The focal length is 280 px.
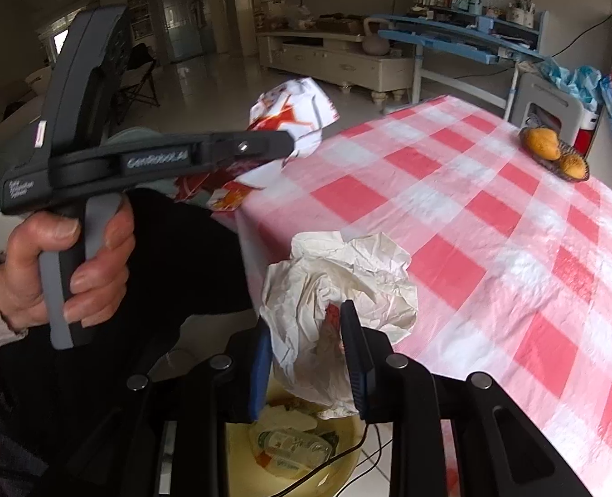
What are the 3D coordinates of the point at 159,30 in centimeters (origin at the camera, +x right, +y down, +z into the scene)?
(-244.4, -359.3, 304.6)

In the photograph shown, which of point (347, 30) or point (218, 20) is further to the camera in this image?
point (218, 20)

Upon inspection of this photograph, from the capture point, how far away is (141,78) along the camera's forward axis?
71.74 inches

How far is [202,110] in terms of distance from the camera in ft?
5.66

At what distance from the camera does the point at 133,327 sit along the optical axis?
219mm

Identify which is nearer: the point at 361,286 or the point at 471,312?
the point at 361,286

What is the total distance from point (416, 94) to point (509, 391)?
5.637 feet

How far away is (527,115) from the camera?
864mm

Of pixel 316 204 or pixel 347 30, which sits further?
pixel 347 30

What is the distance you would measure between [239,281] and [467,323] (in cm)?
28.9

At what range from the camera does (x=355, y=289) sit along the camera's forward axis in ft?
0.44

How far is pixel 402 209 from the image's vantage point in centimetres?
24.6

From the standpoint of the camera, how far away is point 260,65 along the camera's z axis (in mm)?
2367

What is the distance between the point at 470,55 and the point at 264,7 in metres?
2.32

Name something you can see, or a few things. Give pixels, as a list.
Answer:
- cable (308,476)
- crumpled white paper (336,296)

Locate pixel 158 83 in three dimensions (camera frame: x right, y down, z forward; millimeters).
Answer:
(-1880, -2081, 2700)

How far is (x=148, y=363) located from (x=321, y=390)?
8.79 inches

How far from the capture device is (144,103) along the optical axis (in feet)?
7.14
